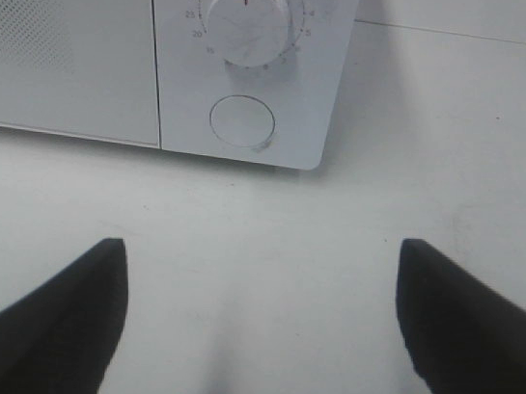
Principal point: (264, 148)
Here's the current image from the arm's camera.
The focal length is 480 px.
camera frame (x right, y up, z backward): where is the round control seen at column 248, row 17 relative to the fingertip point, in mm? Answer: (-7, 86, -86)
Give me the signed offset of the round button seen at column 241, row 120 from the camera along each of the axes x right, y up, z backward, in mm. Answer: (-13, 14, -262)
